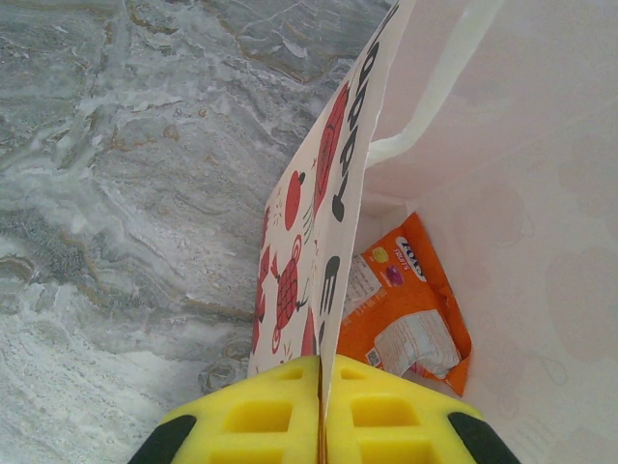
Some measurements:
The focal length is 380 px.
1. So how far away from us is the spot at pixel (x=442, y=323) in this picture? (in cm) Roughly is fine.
Around 26 cm.
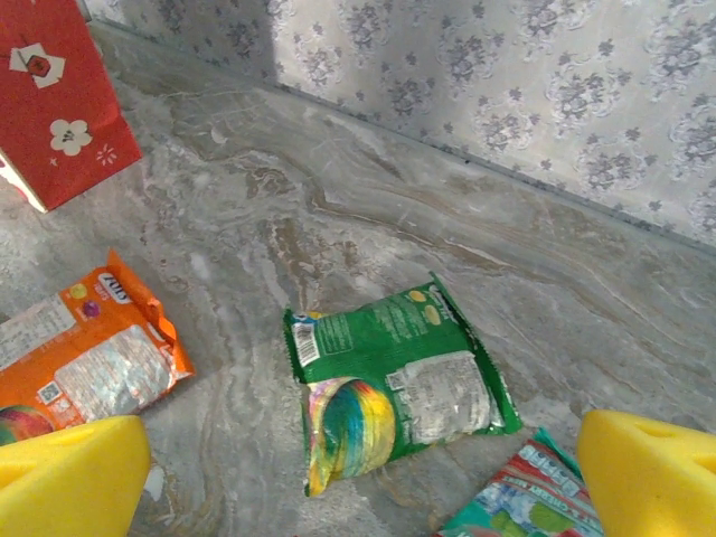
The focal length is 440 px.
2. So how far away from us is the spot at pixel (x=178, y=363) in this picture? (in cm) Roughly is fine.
Around 31 cm.
